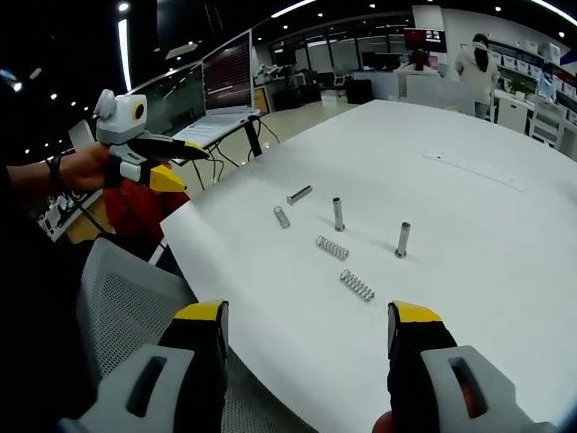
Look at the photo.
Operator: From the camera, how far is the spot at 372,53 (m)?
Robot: 3.576 m
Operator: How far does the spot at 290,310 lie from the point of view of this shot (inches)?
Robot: 9.8 in
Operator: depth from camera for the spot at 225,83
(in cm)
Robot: 54.9 cm
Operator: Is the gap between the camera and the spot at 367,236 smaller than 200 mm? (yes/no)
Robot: no
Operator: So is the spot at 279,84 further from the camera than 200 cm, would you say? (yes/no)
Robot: yes
